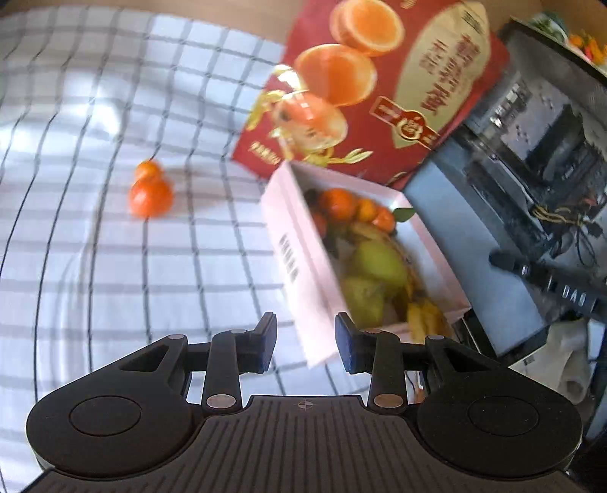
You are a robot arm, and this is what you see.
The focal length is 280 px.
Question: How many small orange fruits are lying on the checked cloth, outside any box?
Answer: Two

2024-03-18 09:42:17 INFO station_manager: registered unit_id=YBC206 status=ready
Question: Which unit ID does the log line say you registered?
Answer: YBC206

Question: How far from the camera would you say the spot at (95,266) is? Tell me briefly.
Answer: Estimated at 183 mm.

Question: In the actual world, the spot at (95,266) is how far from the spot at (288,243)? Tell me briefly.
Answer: Approximately 174 mm.

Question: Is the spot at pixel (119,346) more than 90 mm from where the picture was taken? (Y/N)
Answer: Y

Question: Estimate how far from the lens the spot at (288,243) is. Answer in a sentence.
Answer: I'd say 263 mm.

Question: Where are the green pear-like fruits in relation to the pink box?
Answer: The green pear-like fruits are inside the pink box.

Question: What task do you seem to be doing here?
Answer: I seem to be moving small orange fruits between the checked cloth and the pink box.

